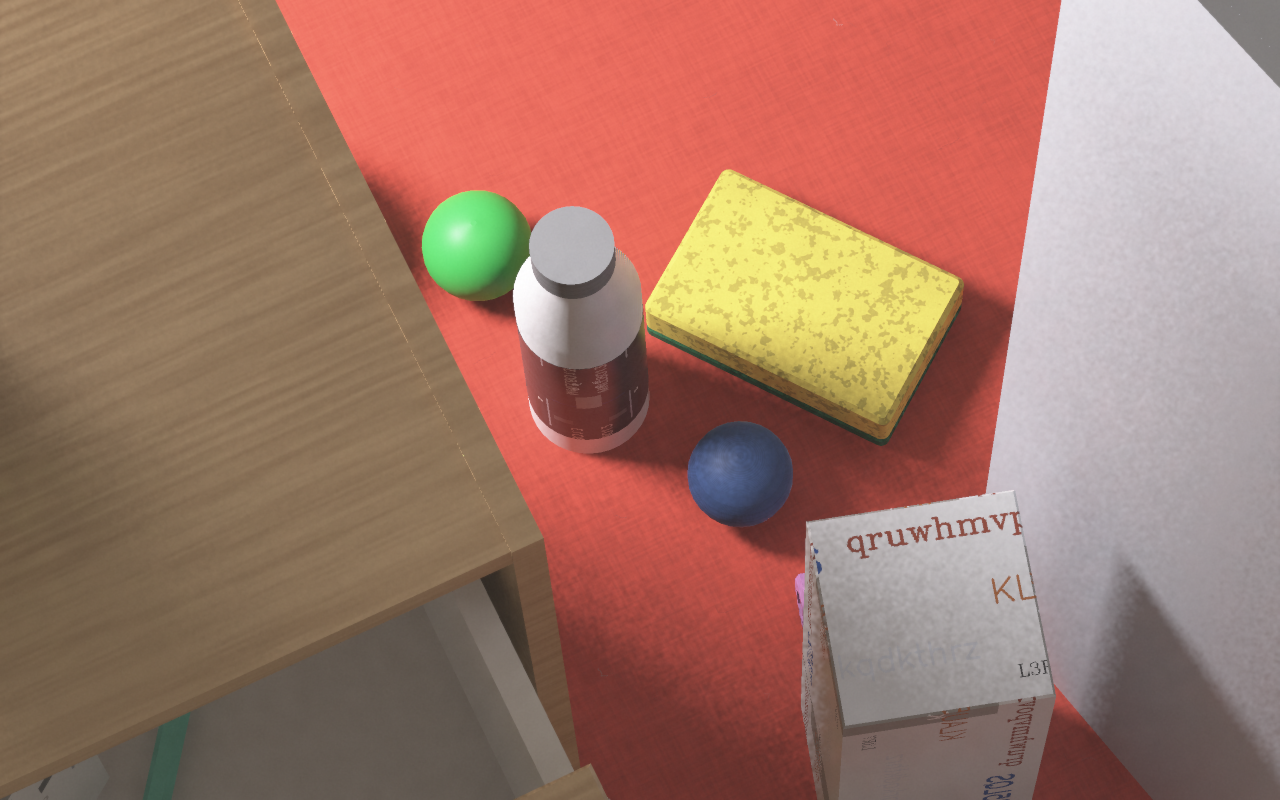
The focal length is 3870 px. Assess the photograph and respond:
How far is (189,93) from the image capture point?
97.5 cm

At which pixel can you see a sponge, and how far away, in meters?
[804,306], 1.474 meters

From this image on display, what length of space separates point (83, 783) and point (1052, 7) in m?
0.636

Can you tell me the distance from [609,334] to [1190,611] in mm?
252

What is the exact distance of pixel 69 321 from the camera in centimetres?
95.3

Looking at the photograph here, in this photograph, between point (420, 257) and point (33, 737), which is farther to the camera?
point (420, 257)

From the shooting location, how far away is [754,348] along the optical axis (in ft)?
4.816

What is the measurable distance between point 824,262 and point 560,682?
0.473 m

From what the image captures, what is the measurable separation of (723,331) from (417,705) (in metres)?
0.412

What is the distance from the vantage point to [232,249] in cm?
95.9

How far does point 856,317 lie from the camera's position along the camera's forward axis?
1.471 meters

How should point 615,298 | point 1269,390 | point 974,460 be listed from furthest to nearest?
point 974,460 > point 615,298 > point 1269,390

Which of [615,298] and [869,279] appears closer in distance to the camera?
[615,298]

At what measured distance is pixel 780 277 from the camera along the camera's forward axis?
1.478 meters

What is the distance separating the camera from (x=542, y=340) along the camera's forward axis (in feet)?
4.551

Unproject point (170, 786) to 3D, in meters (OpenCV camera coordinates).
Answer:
(-0.130, 0.107, 1.073)

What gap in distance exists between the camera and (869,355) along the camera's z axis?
1.465 m

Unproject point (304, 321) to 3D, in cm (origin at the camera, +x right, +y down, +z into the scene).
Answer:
(-8.2, -1.9, 95.1)

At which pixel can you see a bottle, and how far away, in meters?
[581, 333], 1.379 meters
